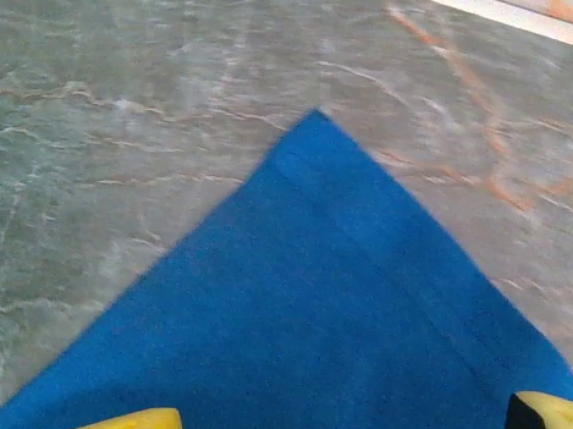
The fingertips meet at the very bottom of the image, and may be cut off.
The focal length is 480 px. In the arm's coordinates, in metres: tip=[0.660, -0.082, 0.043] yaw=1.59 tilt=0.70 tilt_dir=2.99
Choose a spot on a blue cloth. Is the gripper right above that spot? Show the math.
Blue cloth: pixel (340, 361)
Where the gripper would land: (330, 408)
Offset right in the picture ≈ 0.002 m
Offset up in the picture ≈ 0.011 m
Picture right, in the arm's axes = (cos(yaw), sin(yaw)) = (cos(1.59), sin(1.59)) = (-0.019, 1.000)
Picture up, in the arm's axes = (-sin(yaw), cos(yaw)) = (-1.000, -0.019)
Move = offset right × picture right + offset up × picture up = 0.002 × (-0.019, 1.000) + 0.011 × (-1.000, -0.019) = (-0.011, 0.002) m
New position = tip + move = (0.660, -0.082) + (-0.011, 0.002) = (0.649, -0.080) m
Length of the move = √((-0.011)² + 0.002²) = 0.011 m
Lined up (within 0.02 m)? 0.011 < 0.02, so yes
